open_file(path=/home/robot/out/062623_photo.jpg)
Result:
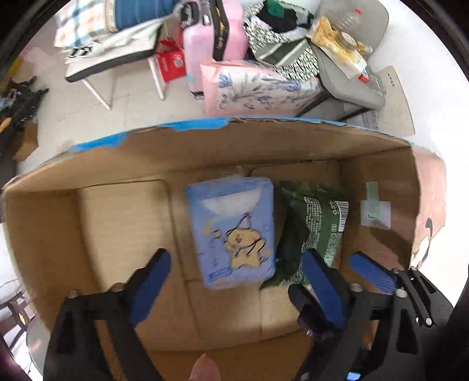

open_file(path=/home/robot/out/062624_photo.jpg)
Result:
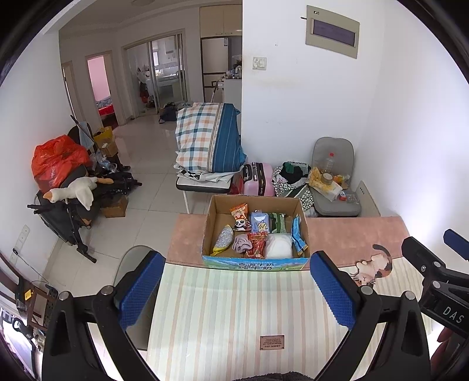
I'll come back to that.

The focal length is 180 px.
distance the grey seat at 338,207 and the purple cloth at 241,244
Approx. 36.9 inches
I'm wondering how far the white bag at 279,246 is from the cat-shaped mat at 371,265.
Approx. 16.9 inches
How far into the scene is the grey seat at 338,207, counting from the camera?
Approx. 45.4 inches
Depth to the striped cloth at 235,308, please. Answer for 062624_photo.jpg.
Approx. 19.1 inches
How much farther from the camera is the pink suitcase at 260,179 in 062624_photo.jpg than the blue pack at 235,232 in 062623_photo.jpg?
43.6 inches
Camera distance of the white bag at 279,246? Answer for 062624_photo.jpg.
Approx. 22.6 inches
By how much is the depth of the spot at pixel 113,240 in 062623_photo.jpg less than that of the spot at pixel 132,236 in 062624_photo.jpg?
51.8 inches
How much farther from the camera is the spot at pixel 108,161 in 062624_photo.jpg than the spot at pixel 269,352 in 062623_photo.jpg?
57.3 inches
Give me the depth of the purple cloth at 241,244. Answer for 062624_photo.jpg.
Approx. 22.1 inches
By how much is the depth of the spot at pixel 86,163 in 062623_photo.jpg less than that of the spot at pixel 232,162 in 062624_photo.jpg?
47.6 inches
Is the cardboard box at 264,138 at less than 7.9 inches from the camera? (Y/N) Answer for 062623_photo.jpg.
Y
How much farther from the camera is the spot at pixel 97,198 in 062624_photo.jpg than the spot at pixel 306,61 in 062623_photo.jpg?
37.8 inches
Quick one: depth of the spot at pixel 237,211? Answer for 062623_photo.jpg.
Approx. 5.7 inches
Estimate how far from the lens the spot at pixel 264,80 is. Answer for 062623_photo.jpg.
Approx. 21.9 inches
